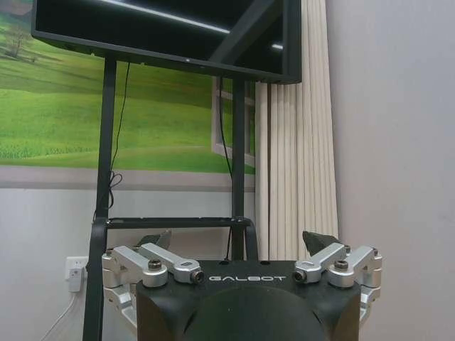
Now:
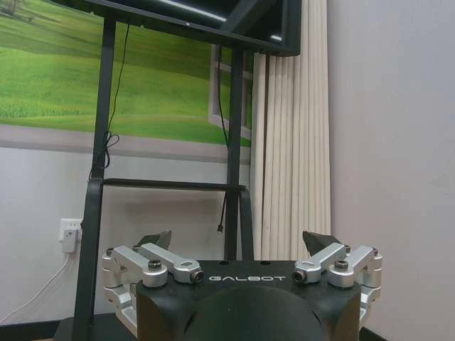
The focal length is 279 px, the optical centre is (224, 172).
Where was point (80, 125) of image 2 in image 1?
[84, 161]
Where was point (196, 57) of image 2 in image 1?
[197, 86]
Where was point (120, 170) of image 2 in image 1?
[124, 205]
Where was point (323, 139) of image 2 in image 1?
[328, 164]
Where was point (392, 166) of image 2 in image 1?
[400, 195]
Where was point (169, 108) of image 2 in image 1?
[172, 139]
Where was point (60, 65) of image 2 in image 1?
[63, 103]
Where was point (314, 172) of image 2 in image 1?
[320, 199]
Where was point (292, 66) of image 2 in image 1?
[294, 93]
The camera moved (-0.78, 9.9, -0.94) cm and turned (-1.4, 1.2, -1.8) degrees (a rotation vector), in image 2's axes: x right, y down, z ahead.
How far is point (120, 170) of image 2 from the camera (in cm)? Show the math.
In image 1: (124, 205)
Lens distortion: small
With the camera's turn undone = (124, 205) rotated by (1.4, -1.2, 1.8) degrees = (117, 195)
Disparity in y = 195 - 170 = 25 px
Pixels from centre = 195 - 172 = 23 px
Depth = (focal length * move down - pixels from centre * move ahead) / disparity = (279 * 9.9 - 23 * (-0.94)) / 25 = (2762.1 - (-21.62)) / 25 = 2783.72 / 25 = 111.3 cm
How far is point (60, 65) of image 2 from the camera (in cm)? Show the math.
In image 1: (63, 103)
Lens distortion: small
With the camera's turn undone = (63, 103) rotated by (1.4, -1.2, 1.8) degrees = (56, 90)
Disparity in y = 90 - 65 = 25 px
Pixels from centre = 90 - 172 = -82 px
Depth = (focal length * move down - pixels from centre * move ahead) / disparity = (279 * 9.9 - (-82) * (-0.94)) / 25 = (2762.1 - 77.08) / 25 = 2685.02 / 25 = 107.4 cm
